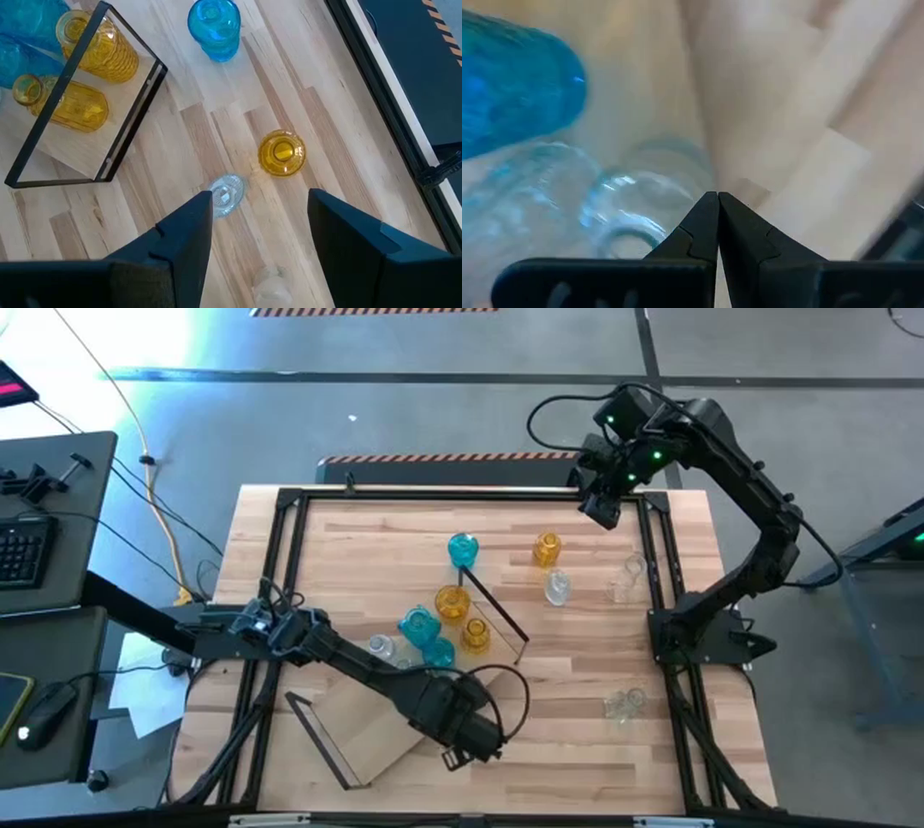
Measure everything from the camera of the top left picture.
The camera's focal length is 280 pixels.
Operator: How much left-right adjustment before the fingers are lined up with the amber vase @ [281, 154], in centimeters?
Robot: 4.3 centimeters right.
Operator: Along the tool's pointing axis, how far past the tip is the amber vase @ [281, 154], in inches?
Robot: 8.2 inches.
